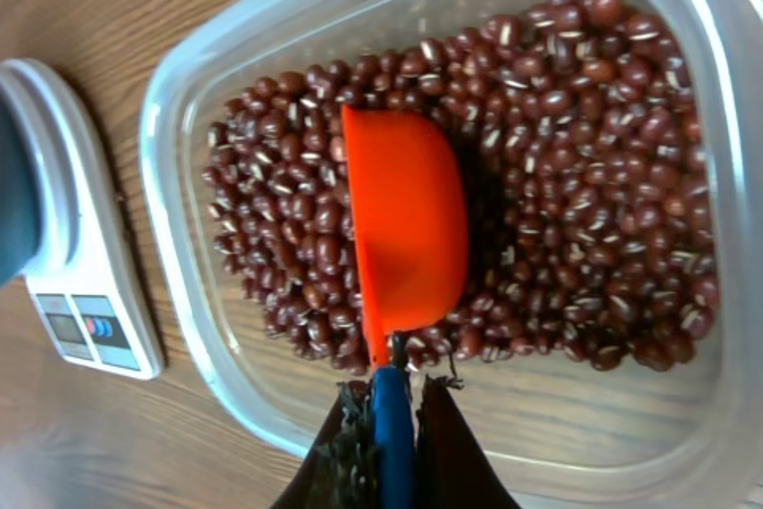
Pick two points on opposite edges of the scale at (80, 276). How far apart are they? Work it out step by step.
Physical size ≈ 21.6 cm
Edges: (18, 59), (109, 371)
Size in the image = √((109 - 18)² + (371 - 59)²) = 325 px
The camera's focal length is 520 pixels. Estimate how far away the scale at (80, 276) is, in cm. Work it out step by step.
Depth = focal length × physical size / size in the image = 520 × 21.6 / 325 = 34.6 cm
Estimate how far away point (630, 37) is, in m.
0.103
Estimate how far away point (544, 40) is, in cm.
11.5
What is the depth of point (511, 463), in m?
0.193
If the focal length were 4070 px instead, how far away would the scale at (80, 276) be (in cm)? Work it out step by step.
Depth = focal length × physical size / size in the image = 4070 × 21.6 / 325 = 270.5 cm
